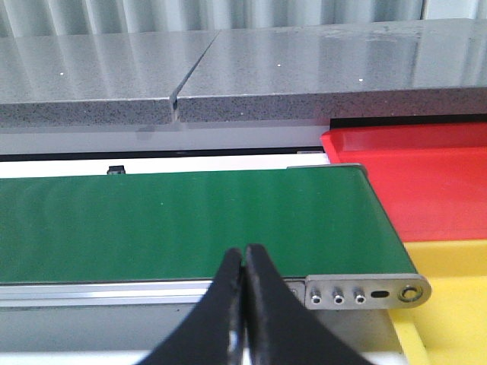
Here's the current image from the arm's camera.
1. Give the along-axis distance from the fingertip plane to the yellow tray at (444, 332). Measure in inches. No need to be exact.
5 inches
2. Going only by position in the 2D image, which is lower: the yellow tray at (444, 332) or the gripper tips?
the yellow tray at (444, 332)
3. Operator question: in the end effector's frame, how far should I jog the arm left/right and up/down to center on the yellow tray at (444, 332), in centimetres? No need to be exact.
15 centimetres right, then 14 centimetres down
